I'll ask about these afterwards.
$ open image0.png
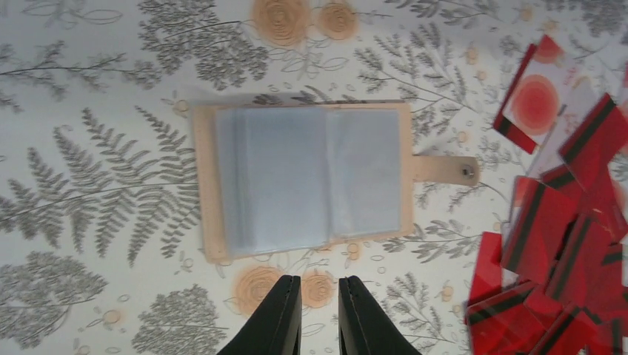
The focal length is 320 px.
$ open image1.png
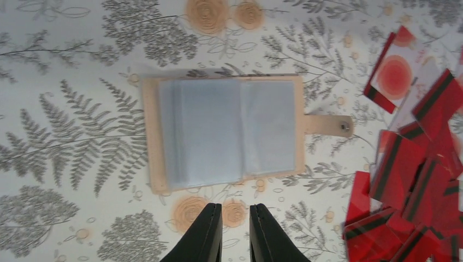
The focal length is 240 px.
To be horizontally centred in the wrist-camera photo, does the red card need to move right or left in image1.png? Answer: Left
